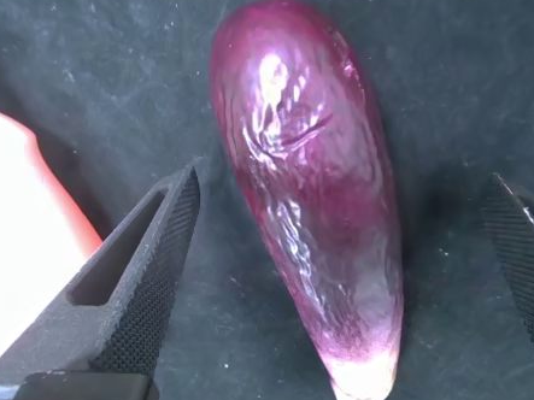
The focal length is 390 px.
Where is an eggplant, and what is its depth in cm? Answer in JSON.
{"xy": [291, 90], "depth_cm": 9.0}
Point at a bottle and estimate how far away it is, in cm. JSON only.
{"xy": [15, 240], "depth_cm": 11.8}
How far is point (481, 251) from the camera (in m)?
0.15
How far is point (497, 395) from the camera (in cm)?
17.9
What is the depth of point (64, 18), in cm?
11.5
